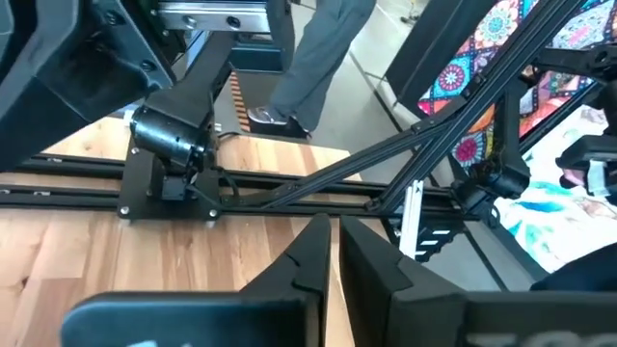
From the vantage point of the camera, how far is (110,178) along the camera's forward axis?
44.1 cm

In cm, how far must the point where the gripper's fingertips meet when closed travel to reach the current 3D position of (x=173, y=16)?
15.6

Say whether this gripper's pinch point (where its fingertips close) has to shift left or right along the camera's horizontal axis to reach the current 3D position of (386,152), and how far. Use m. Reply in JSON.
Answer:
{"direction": "right", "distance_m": 0.102}

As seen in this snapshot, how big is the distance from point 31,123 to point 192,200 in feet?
0.942

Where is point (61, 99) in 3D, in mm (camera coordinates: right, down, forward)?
(-134, -41, 166)

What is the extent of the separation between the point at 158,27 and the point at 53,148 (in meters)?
0.379

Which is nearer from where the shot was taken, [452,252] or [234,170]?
[234,170]

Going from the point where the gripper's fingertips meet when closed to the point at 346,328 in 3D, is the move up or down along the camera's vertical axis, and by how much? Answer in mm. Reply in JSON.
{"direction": "down", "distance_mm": 189}

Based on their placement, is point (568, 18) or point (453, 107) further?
point (453, 107)

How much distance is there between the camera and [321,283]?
0.060 meters

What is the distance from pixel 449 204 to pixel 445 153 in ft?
0.861

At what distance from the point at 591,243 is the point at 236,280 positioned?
222.3 cm

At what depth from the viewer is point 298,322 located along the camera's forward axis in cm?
3.5

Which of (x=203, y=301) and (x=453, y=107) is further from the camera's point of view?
(x=453, y=107)

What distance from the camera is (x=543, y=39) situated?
35.8cm

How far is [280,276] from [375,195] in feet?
1.849

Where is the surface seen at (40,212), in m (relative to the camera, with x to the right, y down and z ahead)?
(-0.334, 0.045, 0.381)

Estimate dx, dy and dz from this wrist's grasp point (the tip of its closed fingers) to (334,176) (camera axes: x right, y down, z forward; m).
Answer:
(0.026, -0.018, 0.369)

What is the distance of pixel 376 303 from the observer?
66 mm

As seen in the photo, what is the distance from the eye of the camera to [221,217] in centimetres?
47.6

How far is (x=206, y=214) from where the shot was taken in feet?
1.457

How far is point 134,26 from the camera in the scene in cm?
16.1

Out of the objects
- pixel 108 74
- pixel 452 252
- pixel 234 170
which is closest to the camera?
pixel 108 74

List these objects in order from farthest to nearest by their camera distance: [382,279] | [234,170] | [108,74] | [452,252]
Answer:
1. [452,252]
2. [234,170]
3. [108,74]
4. [382,279]

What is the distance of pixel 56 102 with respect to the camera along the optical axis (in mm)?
165

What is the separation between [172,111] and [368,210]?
1.244 feet

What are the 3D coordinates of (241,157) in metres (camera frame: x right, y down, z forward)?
(-0.128, -0.034, 0.580)
